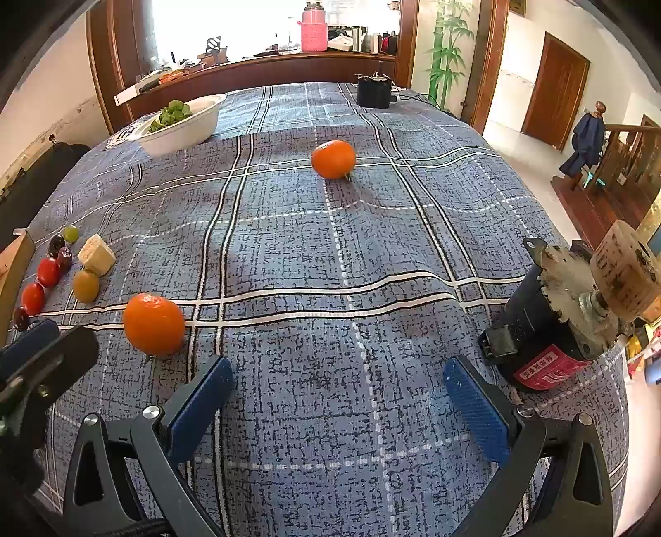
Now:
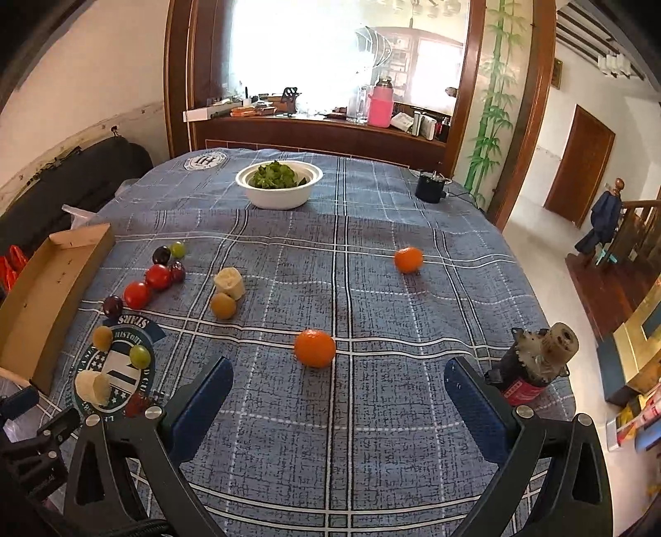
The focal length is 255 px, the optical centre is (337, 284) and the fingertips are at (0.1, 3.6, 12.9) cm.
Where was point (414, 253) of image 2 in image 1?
[339, 149]
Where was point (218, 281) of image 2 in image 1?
[81, 256]
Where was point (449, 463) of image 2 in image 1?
[412, 521]
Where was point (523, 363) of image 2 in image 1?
[562, 316]
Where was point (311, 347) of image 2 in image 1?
[137, 322]
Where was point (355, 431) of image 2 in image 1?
[226, 468]
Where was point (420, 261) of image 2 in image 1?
[353, 162]
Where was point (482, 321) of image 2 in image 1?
[465, 238]
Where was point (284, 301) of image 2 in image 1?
[146, 259]
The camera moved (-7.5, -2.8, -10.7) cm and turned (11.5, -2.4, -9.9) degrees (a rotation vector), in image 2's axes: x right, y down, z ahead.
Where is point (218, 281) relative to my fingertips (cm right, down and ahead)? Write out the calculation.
Match in image 1: (81, 256)
Lens distortion: too large to triangulate
Depth ≈ 24.8 cm
Right of the camera ≈ -12.5 cm
Down from the camera ≈ -0.3 cm
From the fingertips = (right, down, depth) - fingertips = (-12.5, -0.3, 24.8) - (0.1, 3.6, 12.9) = (-12.6, -3.9, 11.9) cm
Between the fingers? no
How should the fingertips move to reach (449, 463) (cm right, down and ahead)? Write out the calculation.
Match in image 1: (412, 521)
Lens distortion: too large to triangulate
Depth ≈ 15.3 cm
Right of the camera ≈ 9.0 cm
Down from the camera ≈ 14.5 cm
From the fingertips = (right, down, depth) - fingertips = (9.0, 14.5, 15.3) - (0.1, 3.6, 12.9) = (8.9, 10.9, 2.4) cm
Between the fingers? no
